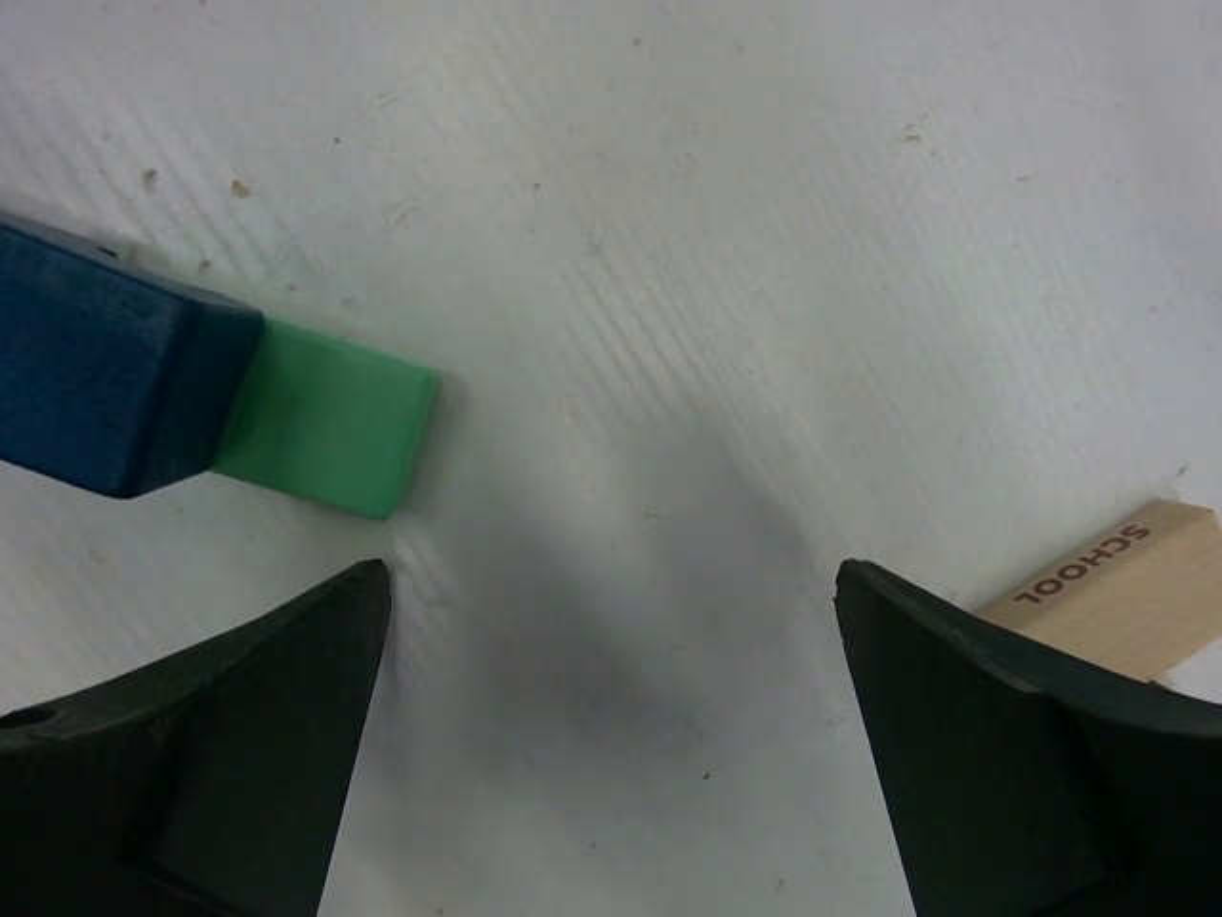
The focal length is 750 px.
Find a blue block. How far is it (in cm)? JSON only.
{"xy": [125, 362], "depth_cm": 10.1}
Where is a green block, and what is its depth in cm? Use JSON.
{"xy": [329, 419], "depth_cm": 13.5}
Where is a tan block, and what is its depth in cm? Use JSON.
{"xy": [1131, 602], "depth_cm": 15.6}
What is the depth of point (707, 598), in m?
0.159
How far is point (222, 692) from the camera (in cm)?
8.6
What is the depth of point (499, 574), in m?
0.153
